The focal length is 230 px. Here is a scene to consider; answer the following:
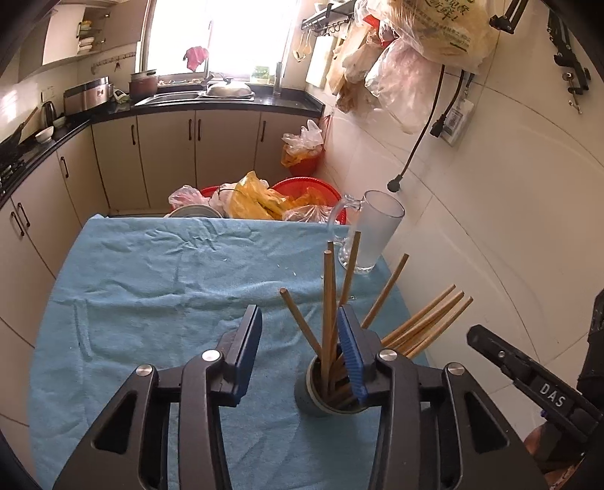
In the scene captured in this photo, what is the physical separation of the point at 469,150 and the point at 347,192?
58.6cm

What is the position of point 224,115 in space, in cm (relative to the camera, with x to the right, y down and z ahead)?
(-41.3, -74.3, 106.2)

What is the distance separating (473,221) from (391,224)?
7.73 inches

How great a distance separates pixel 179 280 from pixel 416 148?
24.56 inches

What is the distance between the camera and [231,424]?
0.738ft

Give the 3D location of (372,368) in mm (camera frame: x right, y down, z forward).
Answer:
(27, 44, 76)

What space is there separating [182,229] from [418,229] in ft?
1.81

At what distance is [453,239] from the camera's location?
16.77 inches

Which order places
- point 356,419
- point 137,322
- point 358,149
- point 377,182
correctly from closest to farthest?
point 356,419 < point 137,322 < point 377,182 < point 358,149

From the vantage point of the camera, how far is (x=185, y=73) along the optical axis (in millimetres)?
1220

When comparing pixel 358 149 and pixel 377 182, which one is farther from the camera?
pixel 358 149

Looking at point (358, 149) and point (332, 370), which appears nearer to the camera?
point (332, 370)

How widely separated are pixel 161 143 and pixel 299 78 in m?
1.06

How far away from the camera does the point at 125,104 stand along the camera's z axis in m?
0.95

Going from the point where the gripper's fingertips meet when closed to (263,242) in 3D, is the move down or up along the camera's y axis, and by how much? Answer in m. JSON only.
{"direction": "up", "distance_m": 0.053}

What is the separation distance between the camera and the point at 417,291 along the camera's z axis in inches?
21.19

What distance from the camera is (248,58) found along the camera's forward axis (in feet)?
4.06

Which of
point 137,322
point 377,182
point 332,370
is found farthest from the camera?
point 377,182

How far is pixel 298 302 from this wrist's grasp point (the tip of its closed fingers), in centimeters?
25.1

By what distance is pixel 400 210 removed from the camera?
15.14 inches

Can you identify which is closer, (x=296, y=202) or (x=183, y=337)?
(x=183, y=337)

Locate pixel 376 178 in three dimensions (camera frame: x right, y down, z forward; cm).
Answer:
(25.1, -23.8, 70.8)

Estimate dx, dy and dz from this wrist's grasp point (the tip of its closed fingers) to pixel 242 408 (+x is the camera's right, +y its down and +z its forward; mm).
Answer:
(-75, 169, 114)

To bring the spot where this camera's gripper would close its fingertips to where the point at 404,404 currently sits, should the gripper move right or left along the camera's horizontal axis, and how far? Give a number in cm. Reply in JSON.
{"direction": "right", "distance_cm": 3.3}

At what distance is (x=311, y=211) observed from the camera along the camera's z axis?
2.679 feet

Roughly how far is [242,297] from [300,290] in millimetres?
98

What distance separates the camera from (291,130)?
1206 mm
